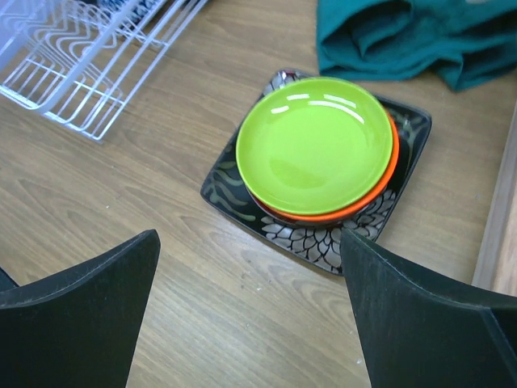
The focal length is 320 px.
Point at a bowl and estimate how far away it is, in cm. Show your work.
Pixel: (318, 125)
Endpoints: (244, 182), (385, 111)
Apparent span = sqrt((385 - 244)^2 + (182 - 111)^2) = 158 px
Physical span ≈ 15.0 cm
Distance = focal length * physical span / apparent span = 320 * 15.0 / 158 = 30.4 cm
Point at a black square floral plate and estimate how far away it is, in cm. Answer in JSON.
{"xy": [223, 189], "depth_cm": 35.9}
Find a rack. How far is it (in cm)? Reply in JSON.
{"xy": [63, 35], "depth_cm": 58.4}
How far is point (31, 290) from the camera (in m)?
0.082
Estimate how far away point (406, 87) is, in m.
0.368
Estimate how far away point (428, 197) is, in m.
0.318
